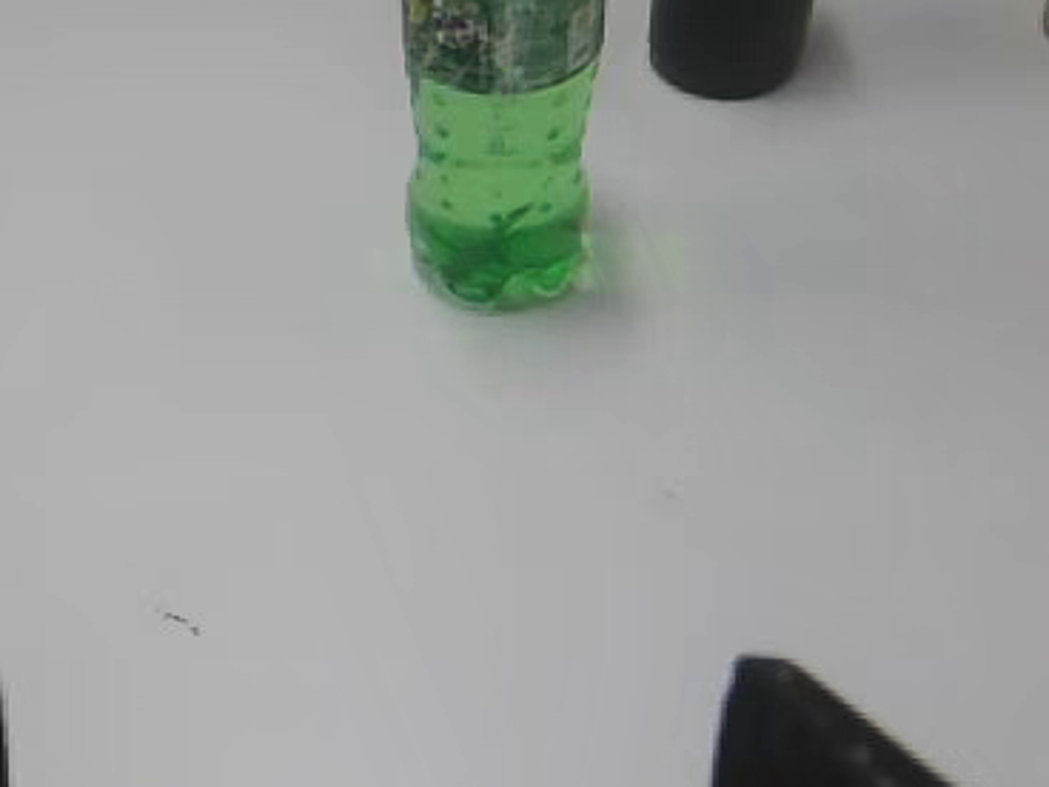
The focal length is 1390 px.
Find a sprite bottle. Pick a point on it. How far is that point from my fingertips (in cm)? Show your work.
Where the fingertips would meet: at (352, 769), depth ≈ 12.0 cm
Sprite bottle: at (494, 61), depth ≈ 39.8 cm
Forward = object depth - fingertip depth = 39.8 - 12.0 = 27.8 cm
Right of the fingertips ≈ 4.5 cm
Down from the fingertips ≈ -12.6 cm
Distance = sqrt(forward^2 + right^2 + down^2) = sqrt(27.8^2 + 4.5^2 + (-12.6)^2) = 30.9 cm
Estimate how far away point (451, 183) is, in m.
0.444
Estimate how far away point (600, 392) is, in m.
0.458
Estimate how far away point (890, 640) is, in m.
0.390
